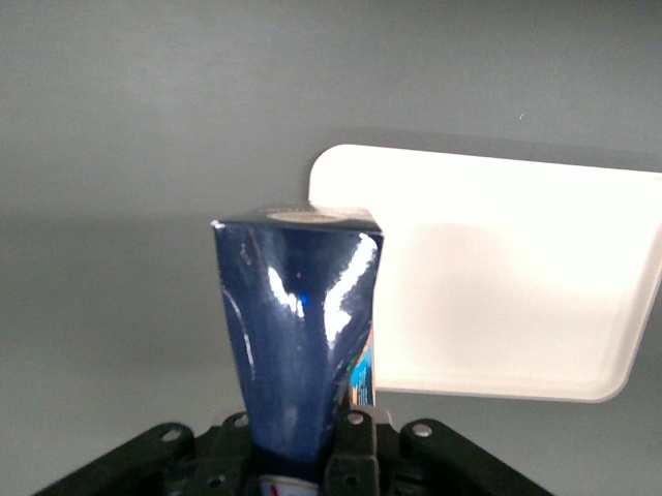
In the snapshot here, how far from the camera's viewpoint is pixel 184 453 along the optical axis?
10.7 cm

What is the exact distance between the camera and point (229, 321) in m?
0.099

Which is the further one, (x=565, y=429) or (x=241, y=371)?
(x=565, y=429)

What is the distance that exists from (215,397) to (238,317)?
249mm

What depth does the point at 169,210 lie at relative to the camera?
0.875ft

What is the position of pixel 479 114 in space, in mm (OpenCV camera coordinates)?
(92, -88, 253)

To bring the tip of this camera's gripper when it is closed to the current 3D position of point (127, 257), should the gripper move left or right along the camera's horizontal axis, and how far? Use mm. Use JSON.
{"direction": "left", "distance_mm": 132}

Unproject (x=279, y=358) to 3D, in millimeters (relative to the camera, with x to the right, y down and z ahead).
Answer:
(-13, 25, 96)

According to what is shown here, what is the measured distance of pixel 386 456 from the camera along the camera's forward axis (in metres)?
0.106

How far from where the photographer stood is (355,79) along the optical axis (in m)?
0.243

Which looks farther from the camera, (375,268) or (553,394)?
(553,394)

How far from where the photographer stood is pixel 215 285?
28.6 cm

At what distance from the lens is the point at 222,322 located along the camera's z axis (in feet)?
0.969

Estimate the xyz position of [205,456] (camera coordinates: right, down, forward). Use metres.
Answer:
(-0.033, 0.052, 0.103)

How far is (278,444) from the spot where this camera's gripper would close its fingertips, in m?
0.063

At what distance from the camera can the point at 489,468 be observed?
3.62 inches

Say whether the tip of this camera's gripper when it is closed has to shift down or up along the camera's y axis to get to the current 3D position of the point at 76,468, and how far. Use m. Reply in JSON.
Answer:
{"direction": "down", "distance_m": 0.127}

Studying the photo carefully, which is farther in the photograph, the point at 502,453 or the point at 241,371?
the point at 502,453

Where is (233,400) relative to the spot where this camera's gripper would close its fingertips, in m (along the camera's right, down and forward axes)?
(-0.067, 0.064, 0.152)

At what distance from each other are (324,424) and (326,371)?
0.014 meters

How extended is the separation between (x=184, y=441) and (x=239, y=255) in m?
0.057

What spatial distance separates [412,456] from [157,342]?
0.250m

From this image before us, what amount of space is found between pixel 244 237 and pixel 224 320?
0.218 meters

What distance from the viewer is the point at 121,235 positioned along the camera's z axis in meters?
0.274

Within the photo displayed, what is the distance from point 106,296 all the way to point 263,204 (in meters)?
0.137
